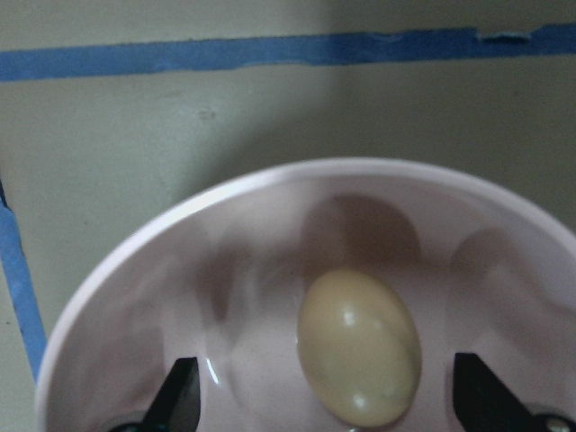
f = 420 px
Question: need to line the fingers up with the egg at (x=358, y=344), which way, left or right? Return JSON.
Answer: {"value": "right"}

